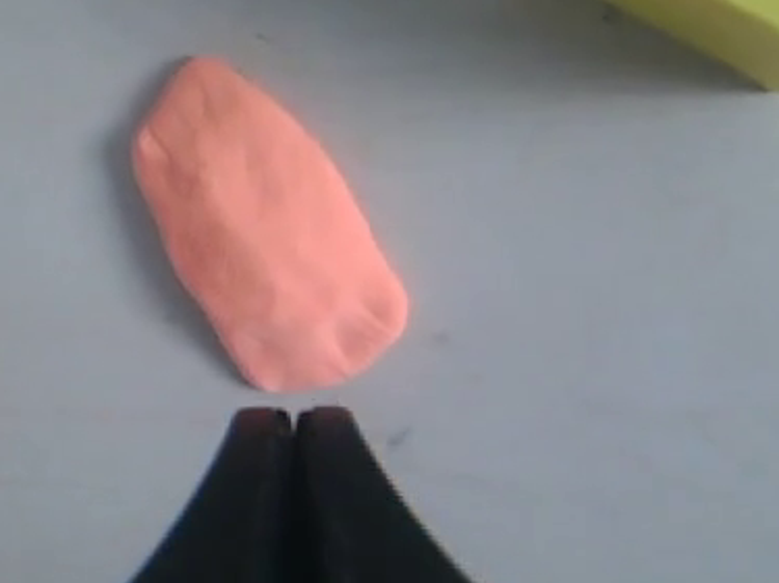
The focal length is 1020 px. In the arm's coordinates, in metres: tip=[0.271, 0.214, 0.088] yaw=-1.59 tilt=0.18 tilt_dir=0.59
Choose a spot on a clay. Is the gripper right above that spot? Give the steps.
Clay: at (260, 220)
Where the gripper would land: (332, 269)
Offset right in the image: about -0.015 m
Offset up in the image: about 0.010 m
Image right, in the arm's axes = (cos(yaw), sin(yaw)) = (cos(-1.59), sin(-1.59)) = (-0.019, -1.000)
Image up, in the arm's axes = (-sin(yaw), cos(yaw)) = (1.000, -0.019)
Move = offset right * image right + offset up * image up = -0.015 * (-0.019, -1.000) + 0.010 * (1.000, -0.019) = (0.010, 0.015) m
Goal = tip + move = (0.271, 0.214) + (0.010, 0.015) = (0.281, 0.229) m
Length of the move = sqrt(0.010^2 + 0.015^2) = 0.018 m
Lined up (within 0.02 m)? 0.018 < 0.02, so yes
